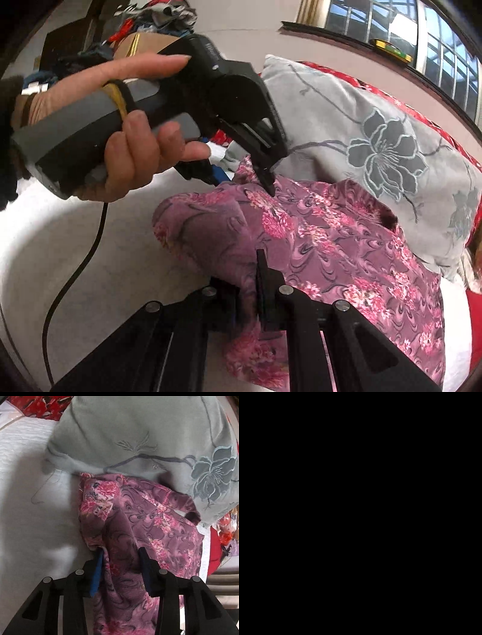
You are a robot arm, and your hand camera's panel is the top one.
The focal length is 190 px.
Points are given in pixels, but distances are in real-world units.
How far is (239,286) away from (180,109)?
0.12 m

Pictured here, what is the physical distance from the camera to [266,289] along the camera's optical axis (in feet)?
0.27

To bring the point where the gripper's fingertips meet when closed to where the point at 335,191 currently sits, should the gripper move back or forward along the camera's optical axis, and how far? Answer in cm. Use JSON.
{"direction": "forward", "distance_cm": 12.1}

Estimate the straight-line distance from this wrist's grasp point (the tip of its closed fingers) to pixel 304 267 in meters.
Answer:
0.07

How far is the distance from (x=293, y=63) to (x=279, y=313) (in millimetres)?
371

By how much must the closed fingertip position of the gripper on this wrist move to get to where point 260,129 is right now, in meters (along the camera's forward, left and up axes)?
(0.014, -0.013, 0.099)

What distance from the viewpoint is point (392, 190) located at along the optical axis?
234 millimetres

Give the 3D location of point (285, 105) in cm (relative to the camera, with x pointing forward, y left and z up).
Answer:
(26.9, -7.1, 16.5)

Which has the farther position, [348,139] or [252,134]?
[348,139]

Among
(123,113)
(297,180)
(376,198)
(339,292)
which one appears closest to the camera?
(123,113)

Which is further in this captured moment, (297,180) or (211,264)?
(297,180)

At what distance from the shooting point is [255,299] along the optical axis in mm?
87

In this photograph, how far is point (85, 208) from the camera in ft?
0.67

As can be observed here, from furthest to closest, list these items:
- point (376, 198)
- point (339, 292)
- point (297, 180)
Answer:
1. point (297, 180)
2. point (376, 198)
3. point (339, 292)

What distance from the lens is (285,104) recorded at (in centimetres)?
26.9

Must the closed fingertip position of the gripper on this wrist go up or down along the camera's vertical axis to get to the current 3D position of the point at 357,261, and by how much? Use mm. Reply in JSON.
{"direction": "down", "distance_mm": 27}

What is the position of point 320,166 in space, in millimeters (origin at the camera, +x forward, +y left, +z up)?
(265, -121, 61)

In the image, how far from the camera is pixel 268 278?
0.09 metres

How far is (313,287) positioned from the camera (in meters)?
0.14

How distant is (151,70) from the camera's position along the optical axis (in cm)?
8.1

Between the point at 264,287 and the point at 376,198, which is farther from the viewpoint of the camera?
the point at 376,198

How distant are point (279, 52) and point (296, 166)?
55.0 cm

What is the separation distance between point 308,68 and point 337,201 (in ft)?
0.79

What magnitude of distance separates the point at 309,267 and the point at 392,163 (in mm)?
234

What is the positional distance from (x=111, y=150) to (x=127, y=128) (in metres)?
0.01

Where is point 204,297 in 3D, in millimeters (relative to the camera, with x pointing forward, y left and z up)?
(74, 17, -40)

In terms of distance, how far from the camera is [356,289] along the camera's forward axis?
5.60 inches
